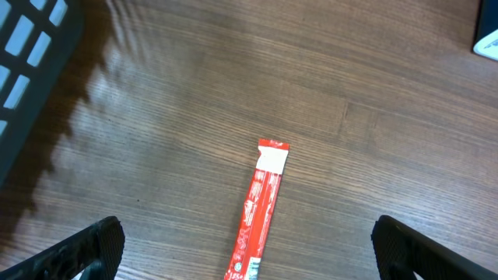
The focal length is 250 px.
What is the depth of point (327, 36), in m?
0.28
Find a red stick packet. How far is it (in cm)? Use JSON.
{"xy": [243, 268], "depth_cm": 23.8}
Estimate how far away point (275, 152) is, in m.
0.25
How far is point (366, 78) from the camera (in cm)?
28.4
